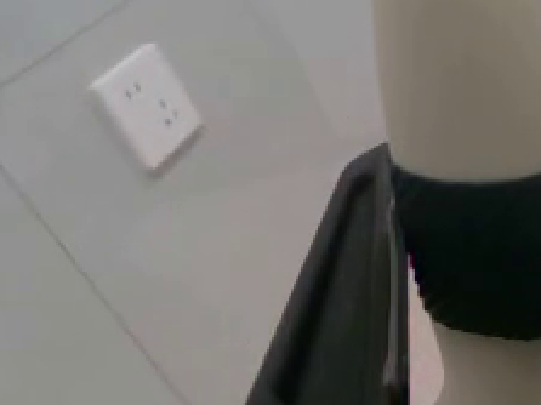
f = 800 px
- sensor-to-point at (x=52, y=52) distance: 62.4 cm
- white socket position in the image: (x=146, y=107)
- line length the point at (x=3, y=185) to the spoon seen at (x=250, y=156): No spoon visible
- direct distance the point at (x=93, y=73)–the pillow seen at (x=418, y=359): Not in view
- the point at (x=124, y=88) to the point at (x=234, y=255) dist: 17.8 cm
